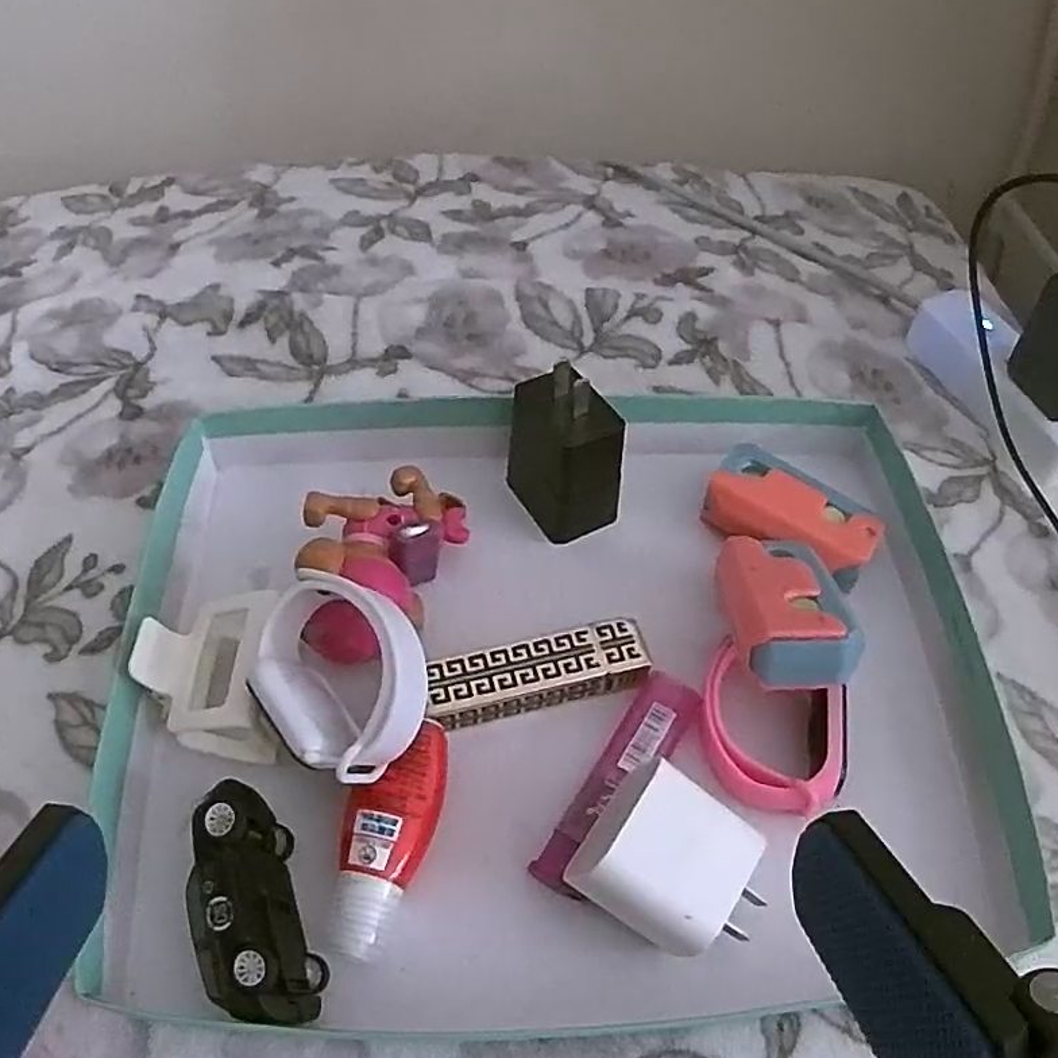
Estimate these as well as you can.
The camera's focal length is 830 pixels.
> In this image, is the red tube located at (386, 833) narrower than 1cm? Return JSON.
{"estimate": false}
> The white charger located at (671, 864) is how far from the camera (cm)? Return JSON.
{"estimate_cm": 20.7}
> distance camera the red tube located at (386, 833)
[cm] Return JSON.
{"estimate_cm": 23.0}
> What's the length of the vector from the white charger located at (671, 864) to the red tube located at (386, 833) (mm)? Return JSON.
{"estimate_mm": 81}
